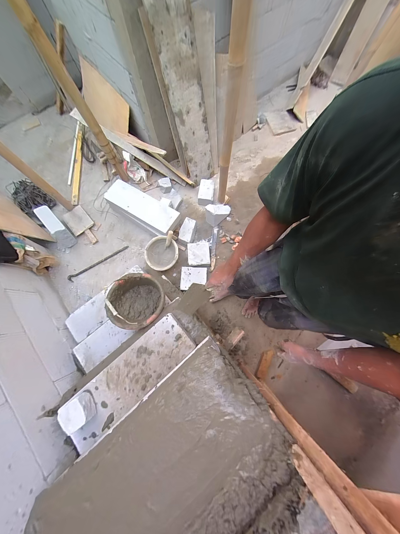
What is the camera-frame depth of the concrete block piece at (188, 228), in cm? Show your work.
Opposite edges: (192, 219), (183, 242)
Real span parallel to the image plane ≈ 21.0 cm
Span in pixels = √((192 − 183)² + (242 − 219)²) = 25 px
Focal length ≈ 170 px
Distance = focal length × real span ÷ span in pixels = 170 × 21.0 ÷ 25 = 142.8 cm
